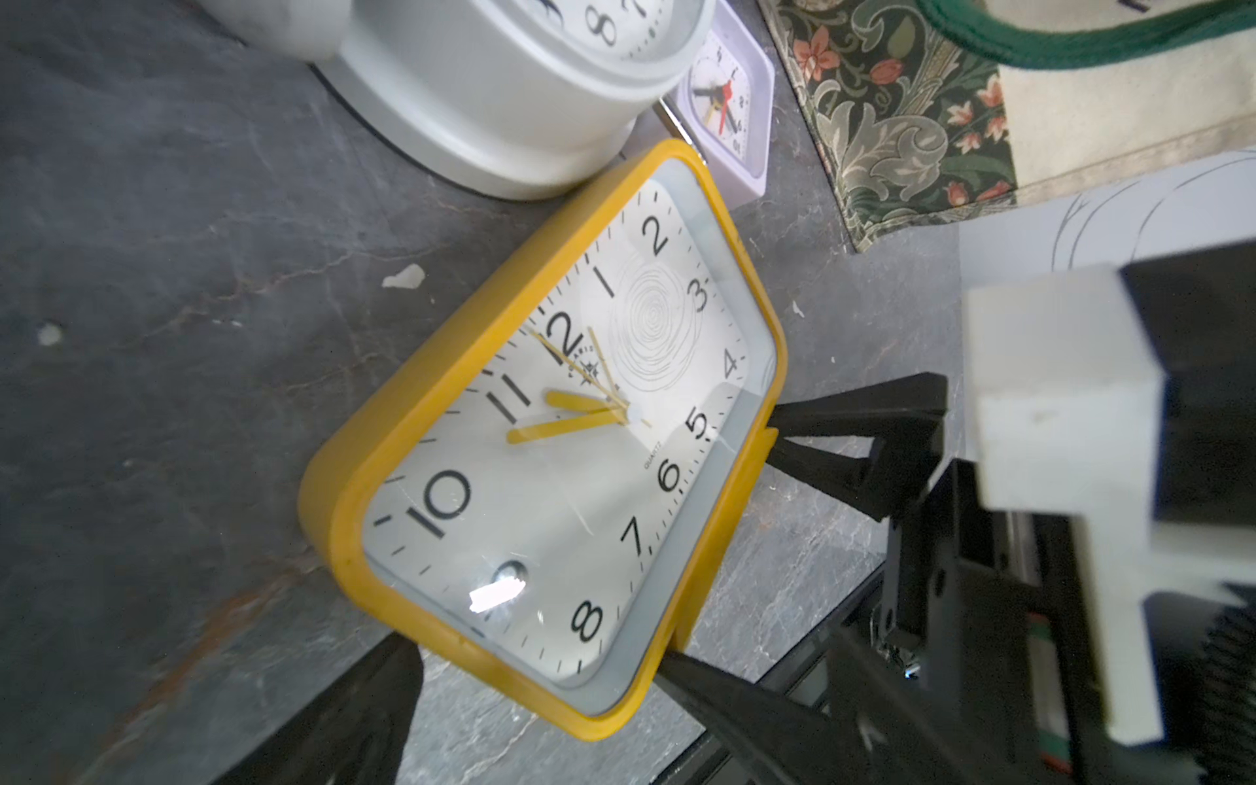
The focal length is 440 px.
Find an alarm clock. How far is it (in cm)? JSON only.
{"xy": [525, 497], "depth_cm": 11.1}
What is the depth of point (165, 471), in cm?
9.0
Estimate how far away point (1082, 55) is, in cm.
16.0
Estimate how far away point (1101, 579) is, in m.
0.076
